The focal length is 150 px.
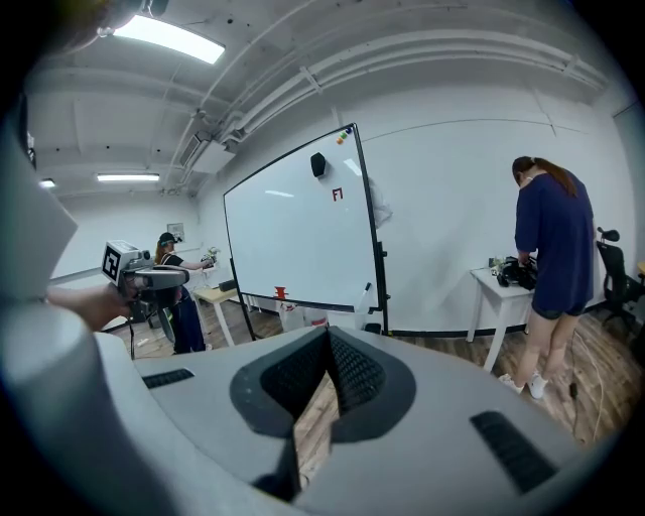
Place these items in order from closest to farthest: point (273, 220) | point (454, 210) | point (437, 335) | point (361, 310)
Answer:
point (361, 310) → point (273, 220) → point (454, 210) → point (437, 335)

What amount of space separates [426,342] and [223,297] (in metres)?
2.299

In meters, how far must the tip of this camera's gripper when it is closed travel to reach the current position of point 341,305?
0.716

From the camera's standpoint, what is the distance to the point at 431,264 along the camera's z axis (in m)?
1.262

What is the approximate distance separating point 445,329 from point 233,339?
2.769 metres

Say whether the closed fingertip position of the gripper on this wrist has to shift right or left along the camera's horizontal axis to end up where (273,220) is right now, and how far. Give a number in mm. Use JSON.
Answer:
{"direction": "left", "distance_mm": 310}

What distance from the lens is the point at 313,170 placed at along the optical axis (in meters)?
0.686

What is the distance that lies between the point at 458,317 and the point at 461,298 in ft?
0.727

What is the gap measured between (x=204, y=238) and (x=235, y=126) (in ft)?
10.548

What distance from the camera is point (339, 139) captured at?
63.3cm

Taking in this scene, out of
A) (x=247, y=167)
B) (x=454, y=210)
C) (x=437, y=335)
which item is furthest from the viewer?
(x=247, y=167)

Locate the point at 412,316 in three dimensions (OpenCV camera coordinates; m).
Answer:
(0.948, 0.673, 1.429)

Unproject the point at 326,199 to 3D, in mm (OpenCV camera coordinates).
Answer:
(8, -273, 723)

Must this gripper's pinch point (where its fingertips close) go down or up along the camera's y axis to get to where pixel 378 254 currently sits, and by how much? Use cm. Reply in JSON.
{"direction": "up", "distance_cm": 5.3}

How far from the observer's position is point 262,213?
0.951 metres

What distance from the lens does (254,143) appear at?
209.9 centimetres

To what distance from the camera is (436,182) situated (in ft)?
3.659

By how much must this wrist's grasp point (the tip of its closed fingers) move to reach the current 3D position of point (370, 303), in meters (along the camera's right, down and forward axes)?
(0.229, 0.187, 0.591)

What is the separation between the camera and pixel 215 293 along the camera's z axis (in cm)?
158.1

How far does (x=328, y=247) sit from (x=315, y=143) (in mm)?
553

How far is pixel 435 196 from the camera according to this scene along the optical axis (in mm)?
1143

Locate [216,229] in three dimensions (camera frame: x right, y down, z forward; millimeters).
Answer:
(-2541, -590, 3110)

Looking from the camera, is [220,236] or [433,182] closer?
[433,182]

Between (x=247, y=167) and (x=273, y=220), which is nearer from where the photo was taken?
(x=273, y=220)

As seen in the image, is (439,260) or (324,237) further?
(439,260)

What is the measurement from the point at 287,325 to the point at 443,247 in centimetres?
182.0

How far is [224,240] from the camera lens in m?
2.975
